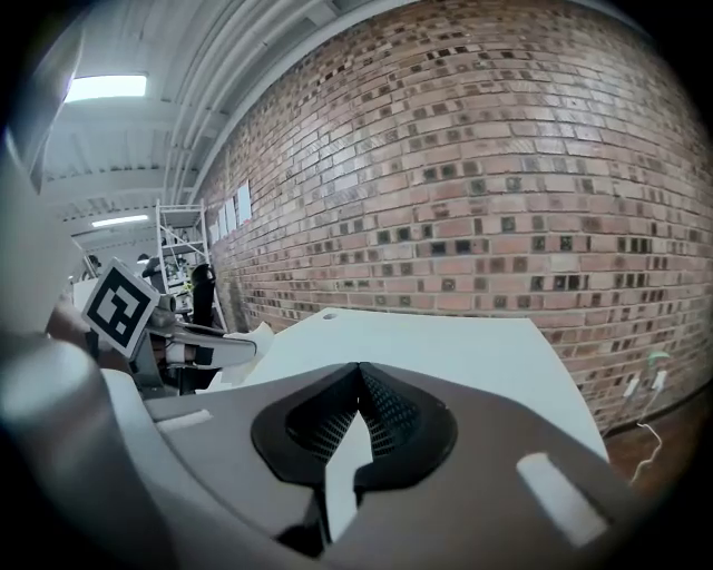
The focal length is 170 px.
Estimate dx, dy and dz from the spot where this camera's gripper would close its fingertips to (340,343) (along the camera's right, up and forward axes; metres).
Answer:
(-0.046, -0.127, 0.358)

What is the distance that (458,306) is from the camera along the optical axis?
1.670 feet

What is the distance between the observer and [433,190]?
0.473m

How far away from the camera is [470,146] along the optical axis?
37.7 centimetres

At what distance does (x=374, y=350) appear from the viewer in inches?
16.13

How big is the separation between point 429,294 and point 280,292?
2.860 feet

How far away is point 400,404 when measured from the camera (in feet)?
0.218

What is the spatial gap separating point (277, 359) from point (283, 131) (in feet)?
3.803

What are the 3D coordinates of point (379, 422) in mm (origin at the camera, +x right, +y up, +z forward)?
(12, -82, 80)

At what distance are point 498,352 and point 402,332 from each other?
0.259m

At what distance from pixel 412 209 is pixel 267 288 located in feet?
3.369

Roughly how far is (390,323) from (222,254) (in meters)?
1.898

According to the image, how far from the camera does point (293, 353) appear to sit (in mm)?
432

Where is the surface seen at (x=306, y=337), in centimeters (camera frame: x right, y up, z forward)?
(-16.8, -18.5, 51.8)

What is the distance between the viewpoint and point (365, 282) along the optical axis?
672 millimetres

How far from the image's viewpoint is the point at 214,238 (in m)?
1.609

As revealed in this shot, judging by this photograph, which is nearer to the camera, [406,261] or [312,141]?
[406,261]

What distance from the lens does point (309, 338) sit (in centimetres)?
50.7

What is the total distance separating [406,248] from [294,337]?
0.484 meters

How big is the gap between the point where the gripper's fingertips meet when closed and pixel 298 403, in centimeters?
5.1

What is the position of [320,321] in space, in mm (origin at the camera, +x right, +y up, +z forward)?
(-151, -158, 643)

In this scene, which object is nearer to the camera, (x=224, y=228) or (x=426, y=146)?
(x=426, y=146)

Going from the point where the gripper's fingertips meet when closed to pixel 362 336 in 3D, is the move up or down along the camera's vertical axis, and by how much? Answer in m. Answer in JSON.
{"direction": "down", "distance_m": 0.113}

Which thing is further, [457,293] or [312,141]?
[312,141]

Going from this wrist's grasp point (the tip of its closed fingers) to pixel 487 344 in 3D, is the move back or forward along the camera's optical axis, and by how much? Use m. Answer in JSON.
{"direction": "forward", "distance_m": 0.228}

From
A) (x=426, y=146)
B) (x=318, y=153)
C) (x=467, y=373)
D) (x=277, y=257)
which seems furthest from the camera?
(x=277, y=257)

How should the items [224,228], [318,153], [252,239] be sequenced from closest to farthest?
[318,153] → [252,239] → [224,228]
